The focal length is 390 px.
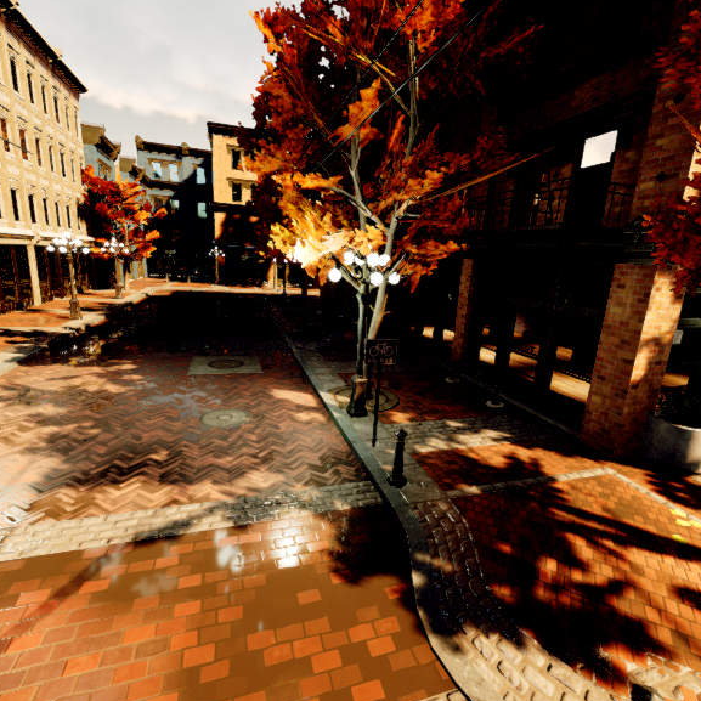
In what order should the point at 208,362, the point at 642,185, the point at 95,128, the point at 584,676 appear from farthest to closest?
the point at 95,128
the point at 208,362
the point at 642,185
the point at 584,676

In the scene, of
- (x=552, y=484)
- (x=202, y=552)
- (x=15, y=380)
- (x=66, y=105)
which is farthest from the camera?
(x=66, y=105)

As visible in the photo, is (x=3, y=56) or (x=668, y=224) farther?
(x=3, y=56)

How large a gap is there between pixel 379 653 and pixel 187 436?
17.3 feet

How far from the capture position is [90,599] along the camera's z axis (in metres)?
3.88

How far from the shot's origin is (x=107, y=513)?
517 centimetres

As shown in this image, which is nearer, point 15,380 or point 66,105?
point 15,380

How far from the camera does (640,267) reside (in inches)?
257

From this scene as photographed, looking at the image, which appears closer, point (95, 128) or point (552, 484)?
point (552, 484)

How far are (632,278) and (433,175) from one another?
160 inches

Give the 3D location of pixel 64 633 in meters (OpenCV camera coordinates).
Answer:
(-2.57, 2.55, 3.53)

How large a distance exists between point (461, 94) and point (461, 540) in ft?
26.4

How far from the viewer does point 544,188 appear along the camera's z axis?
29.4 ft

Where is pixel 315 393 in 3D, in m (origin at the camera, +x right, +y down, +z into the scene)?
(-0.91, 1.12, 10.14)

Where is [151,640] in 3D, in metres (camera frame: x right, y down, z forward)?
(-1.78, 2.60, 3.49)

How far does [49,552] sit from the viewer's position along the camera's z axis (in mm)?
4463

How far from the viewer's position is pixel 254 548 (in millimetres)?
4643

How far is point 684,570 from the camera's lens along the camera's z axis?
14.5 ft

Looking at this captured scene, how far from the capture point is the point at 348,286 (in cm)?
2111

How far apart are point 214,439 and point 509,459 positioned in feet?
17.8

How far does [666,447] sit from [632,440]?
57cm

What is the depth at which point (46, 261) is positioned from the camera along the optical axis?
71.4ft

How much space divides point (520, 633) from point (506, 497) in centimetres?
223
